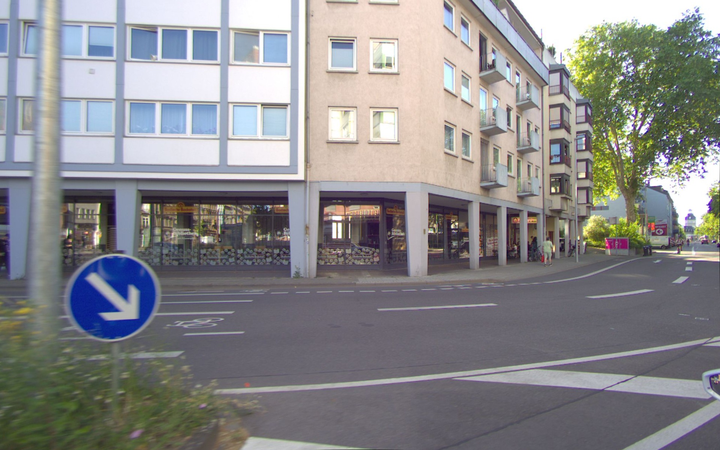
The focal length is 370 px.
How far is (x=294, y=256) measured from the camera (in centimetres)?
1476

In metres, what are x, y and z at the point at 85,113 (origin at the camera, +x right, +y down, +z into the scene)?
(-10.57, -4.18, 14.08)

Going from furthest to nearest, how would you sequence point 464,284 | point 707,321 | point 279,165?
1. point 279,165
2. point 464,284
3. point 707,321

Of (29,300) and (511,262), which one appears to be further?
(511,262)

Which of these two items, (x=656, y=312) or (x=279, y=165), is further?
(x=279, y=165)

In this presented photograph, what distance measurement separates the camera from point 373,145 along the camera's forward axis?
15.0 metres

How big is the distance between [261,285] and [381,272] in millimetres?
4846

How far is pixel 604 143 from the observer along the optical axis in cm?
5186

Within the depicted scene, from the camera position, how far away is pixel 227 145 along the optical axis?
14230mm

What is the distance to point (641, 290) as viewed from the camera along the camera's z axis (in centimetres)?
960

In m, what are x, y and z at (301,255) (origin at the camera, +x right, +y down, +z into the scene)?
(-2.44, 1.07, 14.75)

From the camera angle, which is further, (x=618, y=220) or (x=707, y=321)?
(x=618, y=220)

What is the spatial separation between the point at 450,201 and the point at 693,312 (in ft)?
55.9

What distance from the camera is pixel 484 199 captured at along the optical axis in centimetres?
2219

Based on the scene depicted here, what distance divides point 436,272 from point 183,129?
11.1 meters

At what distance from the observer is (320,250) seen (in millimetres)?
17774

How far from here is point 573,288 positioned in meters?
10.0

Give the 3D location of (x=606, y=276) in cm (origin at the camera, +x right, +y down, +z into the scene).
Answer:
(855, 166, 1295)

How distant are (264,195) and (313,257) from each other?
577 cm

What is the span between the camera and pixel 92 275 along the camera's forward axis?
43.9 ft

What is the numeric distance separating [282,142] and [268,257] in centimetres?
832

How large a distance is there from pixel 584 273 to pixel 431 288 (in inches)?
320

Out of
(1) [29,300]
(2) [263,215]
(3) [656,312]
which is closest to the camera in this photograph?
(3) [656,312]
